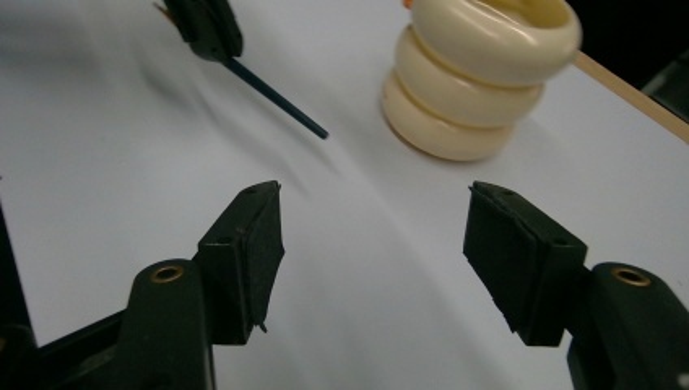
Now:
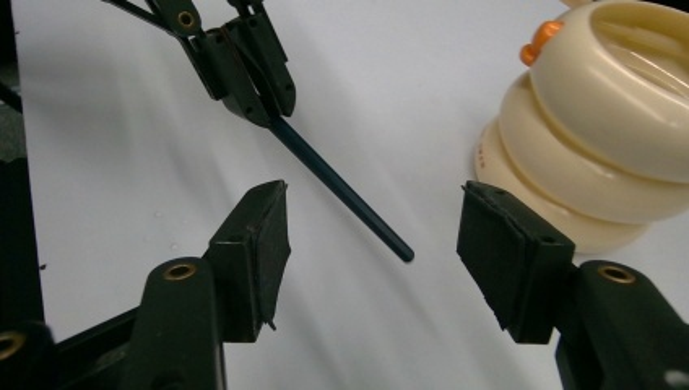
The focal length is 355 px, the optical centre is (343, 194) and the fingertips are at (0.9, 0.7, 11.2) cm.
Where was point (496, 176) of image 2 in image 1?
[396, 106]
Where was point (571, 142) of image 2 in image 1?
[445, 67]
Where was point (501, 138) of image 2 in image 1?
[398, 76]
